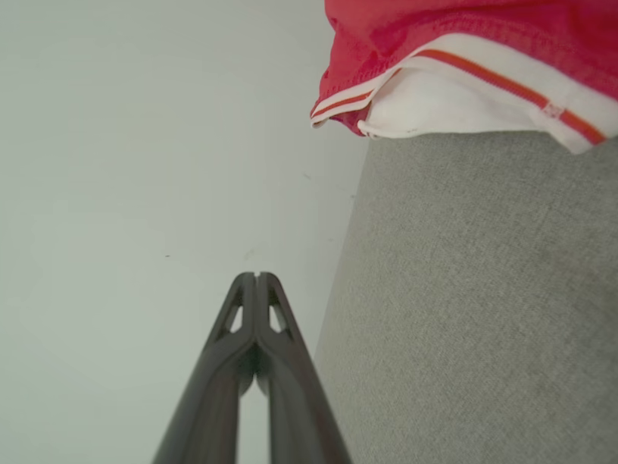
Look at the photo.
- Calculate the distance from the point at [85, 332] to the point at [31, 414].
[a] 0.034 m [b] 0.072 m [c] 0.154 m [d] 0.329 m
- c
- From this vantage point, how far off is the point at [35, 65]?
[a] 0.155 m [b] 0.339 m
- b
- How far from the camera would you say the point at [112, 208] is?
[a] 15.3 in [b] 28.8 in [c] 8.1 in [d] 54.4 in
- a
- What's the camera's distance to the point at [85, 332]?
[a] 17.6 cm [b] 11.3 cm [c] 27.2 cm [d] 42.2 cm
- d
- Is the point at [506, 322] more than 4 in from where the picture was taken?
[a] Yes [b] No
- a
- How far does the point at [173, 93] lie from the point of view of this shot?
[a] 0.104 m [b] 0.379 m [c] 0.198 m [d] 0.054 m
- b
